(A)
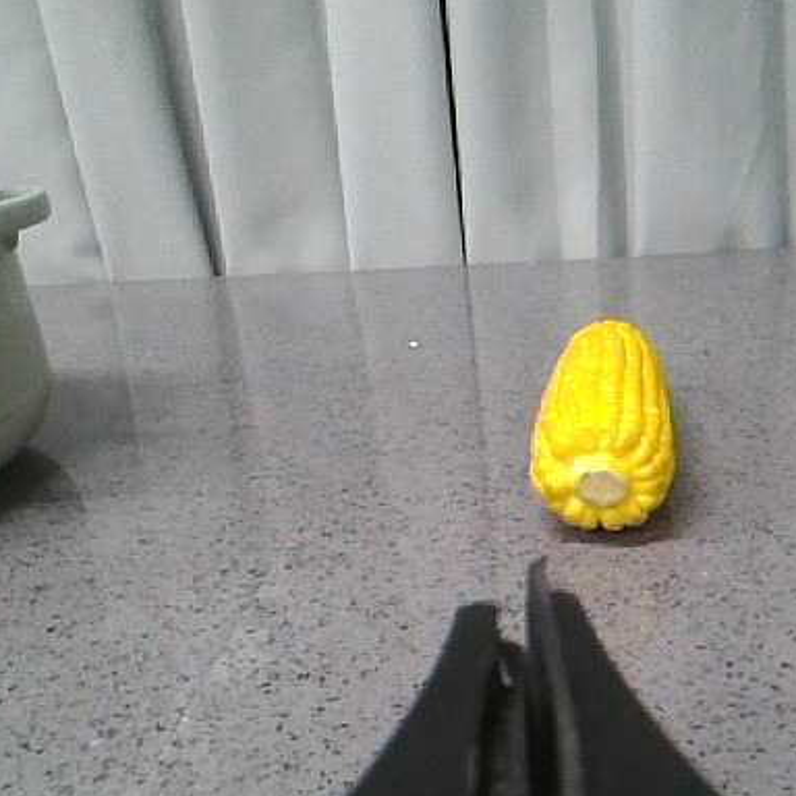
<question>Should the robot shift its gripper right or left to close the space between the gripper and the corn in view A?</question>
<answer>Right.</answer>
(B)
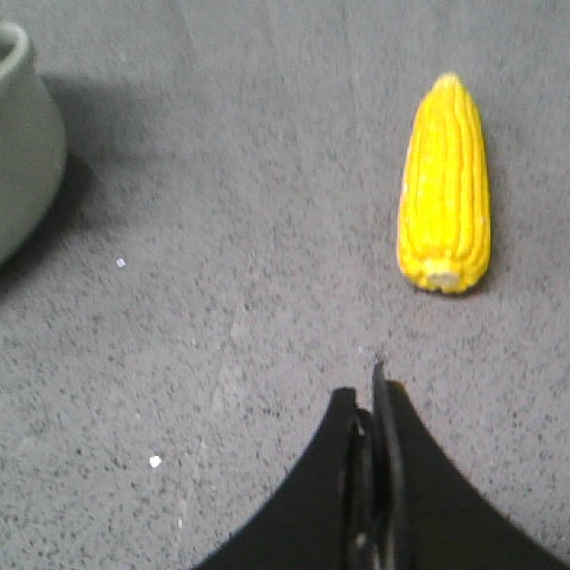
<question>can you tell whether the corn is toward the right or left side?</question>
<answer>Right.</answer>
